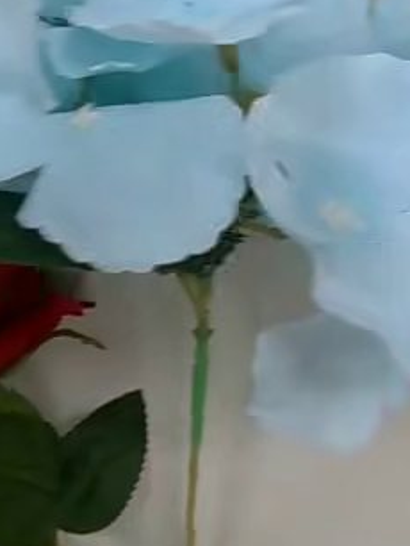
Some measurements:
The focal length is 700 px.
1. Does the point at 193,293 fall at a range of less than 13 inches from the camera?
Yes
2. The point at 382,445 is how far from the camera? Measure in inches. Round it.
The point at 382,445 sits 9 inches from the camera.
3. What is the depth value of the point at 232,407? Measure in inches. Round it.
The camera sees the point at 232,407 at a depth of 9 inches.
4. Estimate how far from the lens the point at 245,391 is. Measure in inches. Round it.
The point at 245,391 is at a depth of 9 inches.
5. The point at 382,445 from the point at 245,391, distance? Measure in inches. Round it.
From the point at 382,445 to the point at 245,391 it is 2 inches.
6. The point at 373,473 — depth? Measure in inches. Round it.
The distance from the camera to the point at 373,473 is 9 inches.
